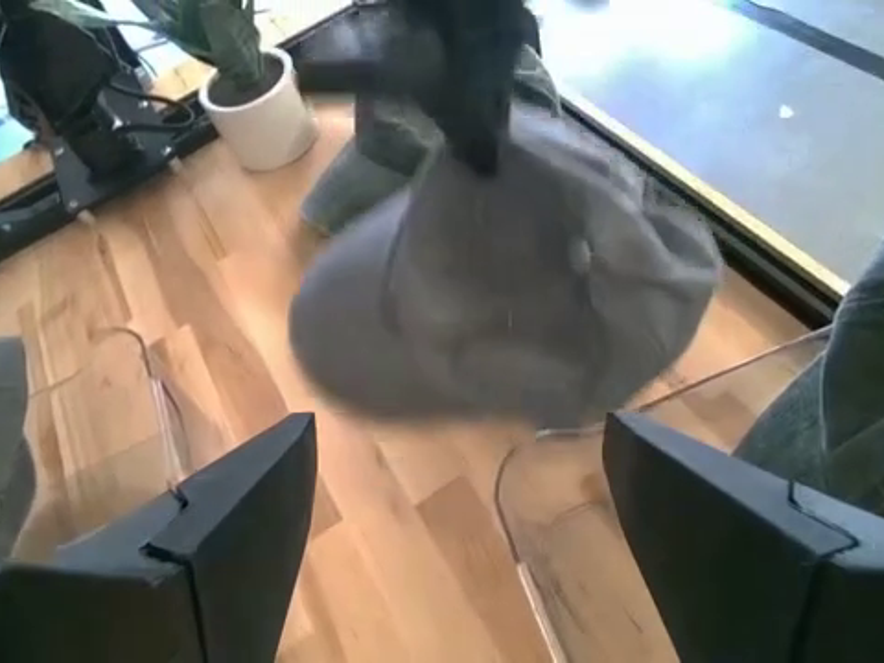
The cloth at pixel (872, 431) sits 0.216 m from the gripper's fingertips.
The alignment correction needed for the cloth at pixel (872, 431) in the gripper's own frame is 0.173 m right and 0.064 m down.
